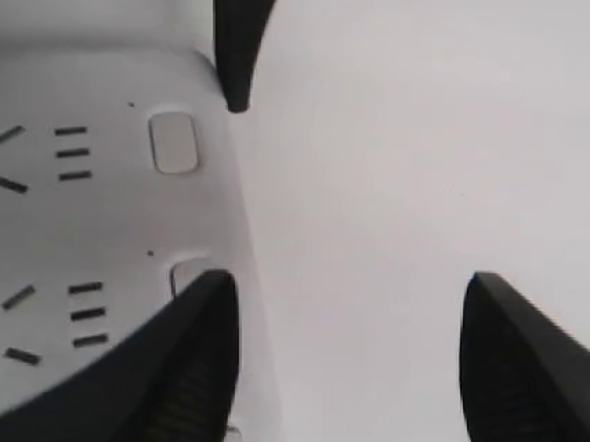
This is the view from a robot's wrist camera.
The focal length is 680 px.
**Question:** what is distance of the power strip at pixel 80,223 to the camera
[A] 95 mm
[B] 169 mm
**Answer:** B

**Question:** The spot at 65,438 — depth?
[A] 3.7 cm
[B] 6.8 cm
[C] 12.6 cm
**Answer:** B

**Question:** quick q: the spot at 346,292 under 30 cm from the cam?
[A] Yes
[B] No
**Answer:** A

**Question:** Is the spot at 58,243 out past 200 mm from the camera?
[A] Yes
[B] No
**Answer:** B

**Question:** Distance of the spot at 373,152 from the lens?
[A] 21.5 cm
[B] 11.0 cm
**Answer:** A

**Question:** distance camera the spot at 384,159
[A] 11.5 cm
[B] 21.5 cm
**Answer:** B

